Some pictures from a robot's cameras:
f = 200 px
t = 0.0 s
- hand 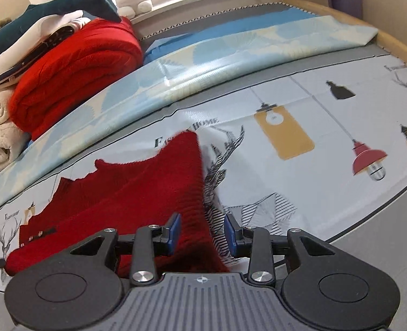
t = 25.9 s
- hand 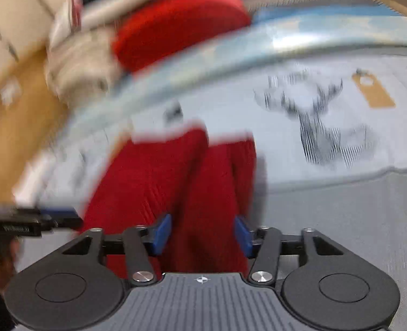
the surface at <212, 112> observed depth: 41.8 centimetres
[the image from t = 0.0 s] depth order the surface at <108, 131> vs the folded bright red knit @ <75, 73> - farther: the folded bright red knit @ <75, 73>
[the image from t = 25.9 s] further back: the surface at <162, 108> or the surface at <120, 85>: the surface at <120, 85>
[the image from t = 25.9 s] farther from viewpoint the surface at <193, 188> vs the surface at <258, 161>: the surface at <258, 161>
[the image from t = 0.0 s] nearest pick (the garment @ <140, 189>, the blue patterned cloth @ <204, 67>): the garment
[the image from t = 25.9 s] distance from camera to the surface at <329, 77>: 32.6 centimetres
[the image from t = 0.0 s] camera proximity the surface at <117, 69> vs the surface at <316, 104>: the surface at <316, 104>
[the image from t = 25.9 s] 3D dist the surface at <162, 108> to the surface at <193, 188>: 38.0 centimetres
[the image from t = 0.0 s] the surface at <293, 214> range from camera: 21.2 centimetres
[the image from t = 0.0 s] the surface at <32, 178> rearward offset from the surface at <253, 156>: 16.9 centimetres
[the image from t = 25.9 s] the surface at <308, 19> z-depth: 50.6 centimetres
